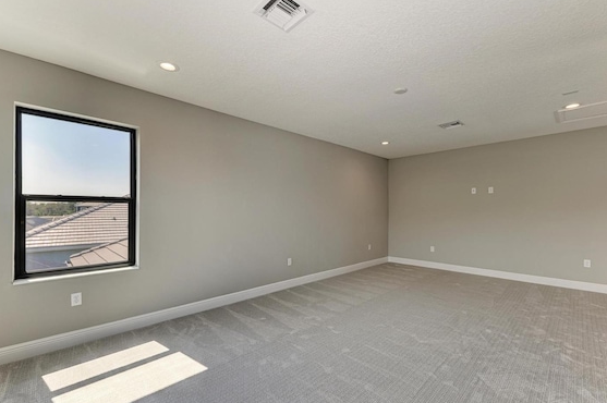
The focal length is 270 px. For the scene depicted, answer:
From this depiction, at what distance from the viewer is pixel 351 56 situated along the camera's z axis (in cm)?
237

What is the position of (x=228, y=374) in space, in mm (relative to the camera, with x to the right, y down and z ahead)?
(-584, 1368, 2141)

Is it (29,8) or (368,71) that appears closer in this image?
(29,8)

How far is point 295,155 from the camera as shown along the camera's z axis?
4.70 meters

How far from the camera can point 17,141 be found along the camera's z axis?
8.40 feet

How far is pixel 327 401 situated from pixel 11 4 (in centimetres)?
335

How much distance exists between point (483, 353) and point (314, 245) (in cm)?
303

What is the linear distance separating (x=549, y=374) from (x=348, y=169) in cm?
432

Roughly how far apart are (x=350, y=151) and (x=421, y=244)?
2.72 metres

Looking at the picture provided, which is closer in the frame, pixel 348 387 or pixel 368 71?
pixel 348 387

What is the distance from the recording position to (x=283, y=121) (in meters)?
4.11

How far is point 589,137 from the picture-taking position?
4226mm

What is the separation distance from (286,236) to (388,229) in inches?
130

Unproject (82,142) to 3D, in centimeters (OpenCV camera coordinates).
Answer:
(-220, -59, 288)

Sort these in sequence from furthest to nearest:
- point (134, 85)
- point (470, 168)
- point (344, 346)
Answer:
point (470, 168)
point (134, 85)
point (344, 346)

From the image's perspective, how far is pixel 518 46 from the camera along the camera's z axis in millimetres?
2145

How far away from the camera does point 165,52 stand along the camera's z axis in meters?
2.42

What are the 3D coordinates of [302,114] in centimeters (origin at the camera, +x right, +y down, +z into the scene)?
(0, -119, 383)

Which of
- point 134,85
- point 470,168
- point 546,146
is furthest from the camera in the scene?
point 470,168

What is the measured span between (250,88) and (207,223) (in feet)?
5.75

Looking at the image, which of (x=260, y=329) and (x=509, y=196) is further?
(x=509, y=196)

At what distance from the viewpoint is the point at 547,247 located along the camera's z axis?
4.53 metres

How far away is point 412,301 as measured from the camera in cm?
376
